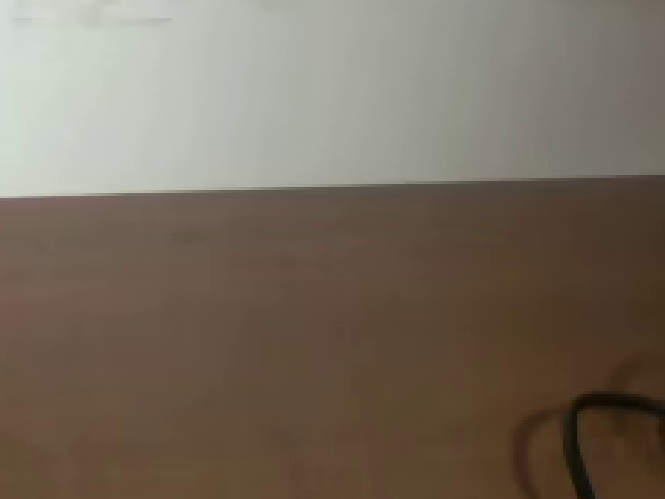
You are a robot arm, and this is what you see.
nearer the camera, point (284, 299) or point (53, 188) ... Point (284, 299).
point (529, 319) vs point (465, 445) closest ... Point (465, 445).
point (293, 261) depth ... 56.1 centimeters.
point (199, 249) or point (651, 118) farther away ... Point (651, 118).
